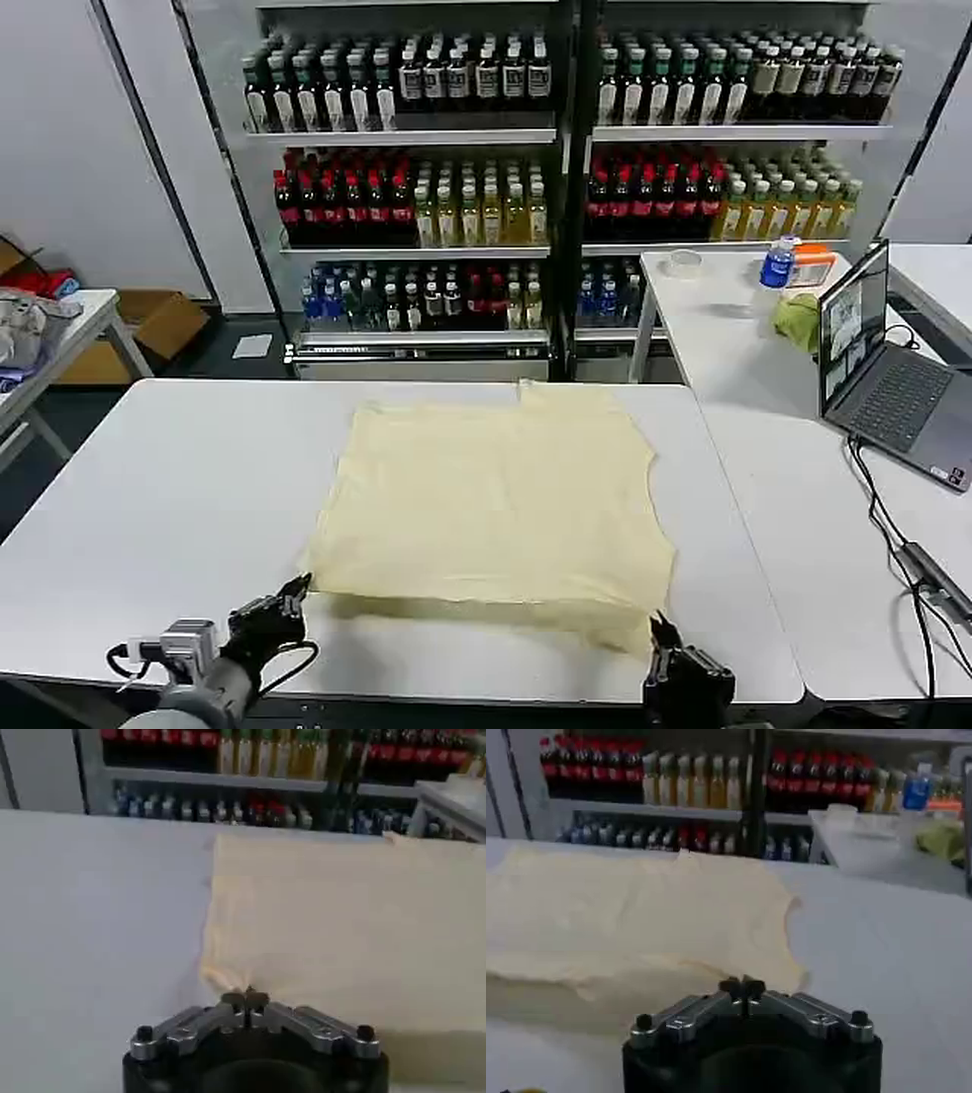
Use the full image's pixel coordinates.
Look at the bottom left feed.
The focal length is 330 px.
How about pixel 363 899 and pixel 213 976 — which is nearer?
pixel 213 976

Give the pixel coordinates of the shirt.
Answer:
(375,916)

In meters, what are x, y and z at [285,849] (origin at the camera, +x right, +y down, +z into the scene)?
(0.069, -0.102, 0.557)

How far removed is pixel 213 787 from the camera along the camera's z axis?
4.836 feet

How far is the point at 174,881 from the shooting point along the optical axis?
17.73 inches

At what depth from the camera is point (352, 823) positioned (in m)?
1.449

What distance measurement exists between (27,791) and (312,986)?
82.95 inches

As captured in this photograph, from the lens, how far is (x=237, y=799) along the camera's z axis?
147.1cm

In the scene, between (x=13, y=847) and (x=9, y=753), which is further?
(x=9, y=753)

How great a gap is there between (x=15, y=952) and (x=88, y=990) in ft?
0.305

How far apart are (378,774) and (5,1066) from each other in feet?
4.829

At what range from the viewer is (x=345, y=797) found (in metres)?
1.261

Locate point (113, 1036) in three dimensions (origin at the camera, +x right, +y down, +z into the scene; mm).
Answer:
(-102, 99, 254)

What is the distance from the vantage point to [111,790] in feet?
4.479

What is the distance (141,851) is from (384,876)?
36.6cm

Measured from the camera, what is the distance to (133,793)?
145.0 centimetres

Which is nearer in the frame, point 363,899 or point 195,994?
point 195,994

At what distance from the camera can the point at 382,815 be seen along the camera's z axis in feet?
4.773
